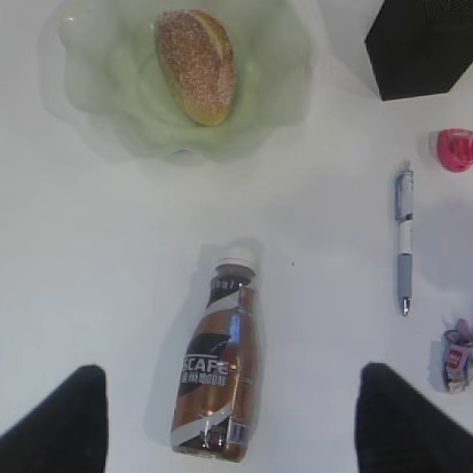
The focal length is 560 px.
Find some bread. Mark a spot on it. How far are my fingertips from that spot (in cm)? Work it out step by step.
Where the fingertips would meet: at (232, 404), depth: about 12.0 cm
Bread: at (191, 40), depth: about 48.1 cm
Ahead = object depth - fingertip depth = 48.1 - 12.0 = 36.1 cm
Right of the fingertips: about -2.8 cm
Down from the fingertips: about -21.5 cm
Distance = sqrt(ahead^2 + right^2 + down^2) = sqrt(36.1^2 + (-2.8)^2 + (-21.5)^2) = 42.1 cm
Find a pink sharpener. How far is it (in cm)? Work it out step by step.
Pixel: (458, 146)
Edges: (459, 128), (459, 171)
Size in pixels = 171 - 128 = 43 px
Actual size: about 4.0 cm
Depth = focal length * actual size / size in pixels = 560 * 4.0 / 43 = 52.1 cm
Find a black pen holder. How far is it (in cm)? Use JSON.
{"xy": [423, 42], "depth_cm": 47.8}
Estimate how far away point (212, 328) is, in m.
0.43
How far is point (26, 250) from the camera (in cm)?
48.1
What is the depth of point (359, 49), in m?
0.57
